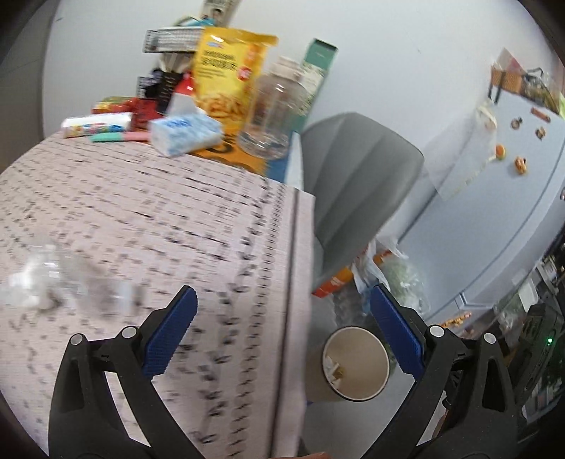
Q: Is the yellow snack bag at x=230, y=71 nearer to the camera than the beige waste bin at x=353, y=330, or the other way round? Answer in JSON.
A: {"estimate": "yellow snack bag"}
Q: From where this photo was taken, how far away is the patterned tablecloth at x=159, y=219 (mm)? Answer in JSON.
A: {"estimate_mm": 246}
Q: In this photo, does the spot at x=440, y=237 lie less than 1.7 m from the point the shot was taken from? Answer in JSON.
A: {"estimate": true}
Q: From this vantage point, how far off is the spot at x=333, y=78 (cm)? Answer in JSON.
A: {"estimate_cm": 65.8}
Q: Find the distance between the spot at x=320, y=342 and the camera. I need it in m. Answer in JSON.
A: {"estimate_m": 0.958}
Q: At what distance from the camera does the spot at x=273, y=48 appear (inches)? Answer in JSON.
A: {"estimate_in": 23.5}
